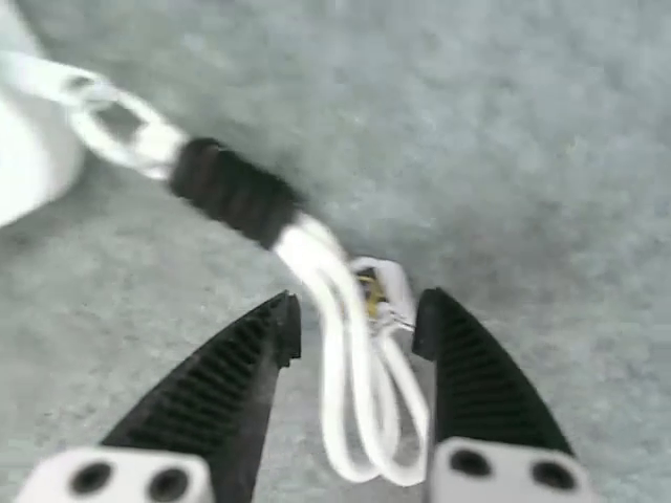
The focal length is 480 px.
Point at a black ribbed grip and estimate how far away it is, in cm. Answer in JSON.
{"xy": [238, 194], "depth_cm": 11.6}
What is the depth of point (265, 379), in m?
0.11
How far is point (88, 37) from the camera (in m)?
0.11
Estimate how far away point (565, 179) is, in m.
0.11
